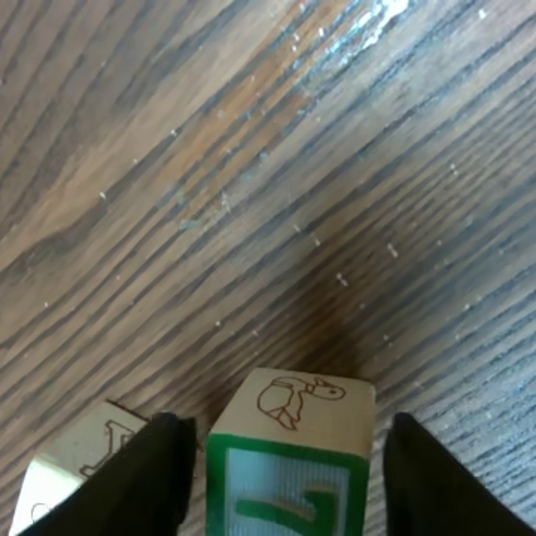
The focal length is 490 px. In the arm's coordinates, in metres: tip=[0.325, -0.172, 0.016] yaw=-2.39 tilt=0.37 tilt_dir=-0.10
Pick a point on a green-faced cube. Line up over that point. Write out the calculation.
Green-faced cube: at (286, 484)
Going straight down, the gripper lands at: (268, 440)
Gap right in the picture: about 0.005 m
Gap up in the picture: about -0.003 m
Picture right, in the arm's axes = (cos(yaw), sin(yaw)) = (cos(-2.39), sin(-2.39)) = (-0.731, -0.683)
Picture up, in the arm's axes = (-sin(yaw), cos(yaw)) = (0.683, -0.731)
Move = gap right * picture right + gap up * picture up = 0.005 * (-0.731, -0.683) + (-0.003) * (0.683, -0.731) = (-0.006, -0.001) m
New position = tip + move = (0.325, -0.172) + (-0.006, -0.001) = (0.319, -0.173) m
Distance to move = sqrt((-0.006)^2 + (-0.001)^2) = 0.006 m
Already lined up (within 0.02 m)? 0.006 < 0.02, so yes
